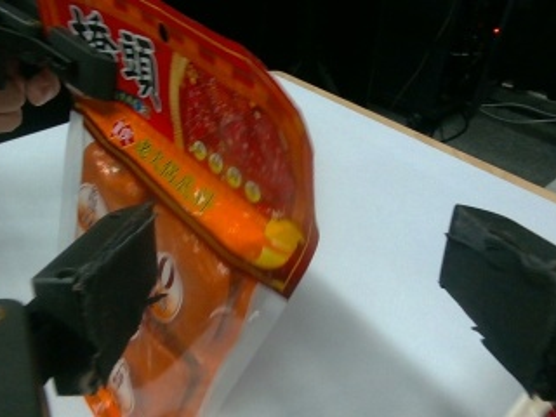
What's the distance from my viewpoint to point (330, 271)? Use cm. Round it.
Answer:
32 cm.
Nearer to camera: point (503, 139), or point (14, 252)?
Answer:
Point (14, 252).
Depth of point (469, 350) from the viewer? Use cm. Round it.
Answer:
27 cm.
